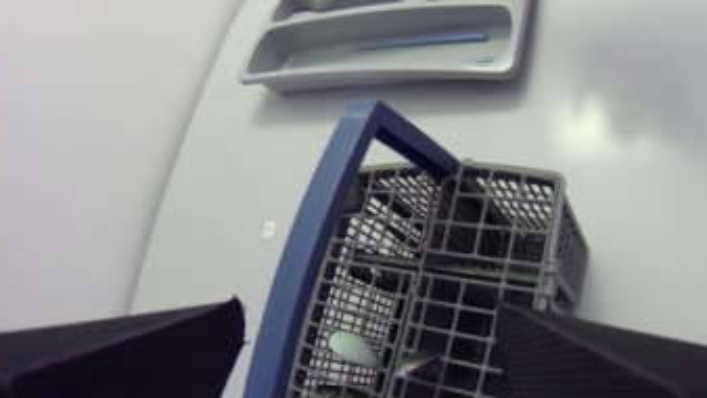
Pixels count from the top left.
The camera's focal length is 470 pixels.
From the spot at pixel <339, 82>, how far is the basket at <442, 342>? Give it in millimetres.
361
please estimate depth for the basket at <442, 342>
Give it in millimetres.
239
What's the camera depth reading for the spot at pixel <139, 350>? Give it in millimetres.
65
nearer the camera? the spot at pixel <153, 80> or the spot at pixel <339, 82>
spot at pixel <339, 82>
Need to know how much deeper the spot at pixel <216, 355> is than the spot at pixel <618, 357>. Give it in millimetres.
40
Tell me the distance from the camera to the spot at pixel <649, 260>. Give it in millimetres.
291
I want to know how far the spot at pixel <312, 124> is from the camera. Give it in millimetres.
556
Please compute the straight-line distance between the spot at pixel <618, 357> and the spot at pixel <312, 124>. Give it in millimetres.
522
